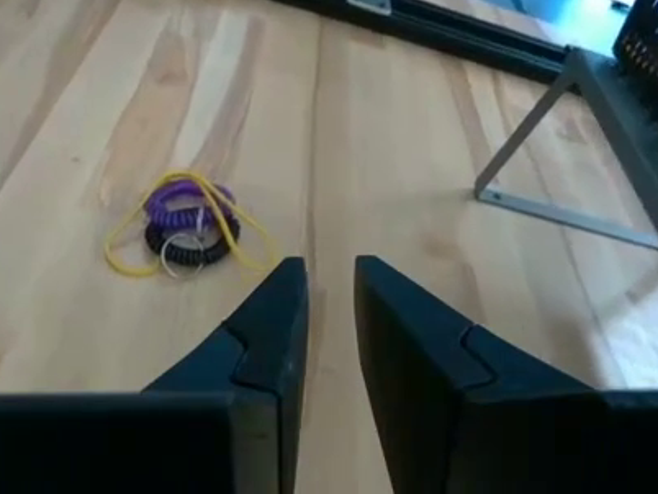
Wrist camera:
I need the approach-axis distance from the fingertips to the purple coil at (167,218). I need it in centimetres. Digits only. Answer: 18.3
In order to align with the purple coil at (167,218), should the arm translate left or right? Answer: left
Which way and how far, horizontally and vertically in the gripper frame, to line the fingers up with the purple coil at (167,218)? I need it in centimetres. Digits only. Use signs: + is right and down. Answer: -8.0, 6.0
